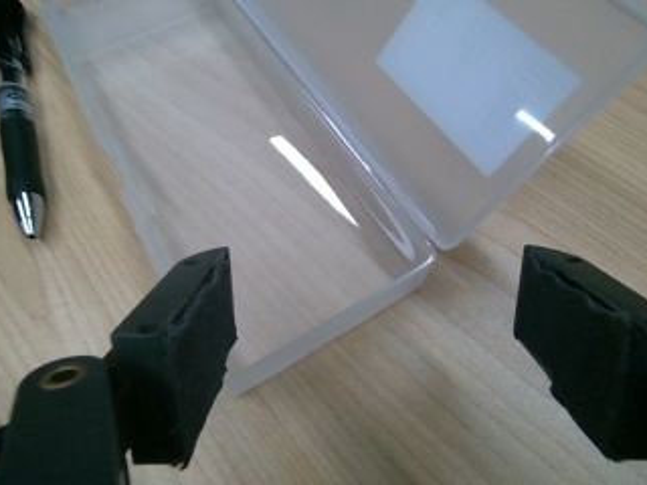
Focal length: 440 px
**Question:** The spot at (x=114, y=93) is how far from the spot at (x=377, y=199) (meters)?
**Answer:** The spot at (x=114, y=93) lies at a distance from the spot at (x=377, y=199) of about 0.122 meters.

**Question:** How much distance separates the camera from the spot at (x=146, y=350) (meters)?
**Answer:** Along the camera's viewing axis, the spot at (x=146, y=350) is 0.063 meters out.

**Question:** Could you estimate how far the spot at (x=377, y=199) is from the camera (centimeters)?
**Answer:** The range from the camera to the spot at (x=377, y=199) is 15.7 centimeters.

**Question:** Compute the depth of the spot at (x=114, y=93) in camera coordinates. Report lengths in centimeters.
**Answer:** The camera is separated from the spot at (x=114, y=93) by 18.7 centimeters.

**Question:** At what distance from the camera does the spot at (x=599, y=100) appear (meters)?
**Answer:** From the lens, the spot at (x=599, y=100) is about 0.167 meters away.

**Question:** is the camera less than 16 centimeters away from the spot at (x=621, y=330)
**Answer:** yes

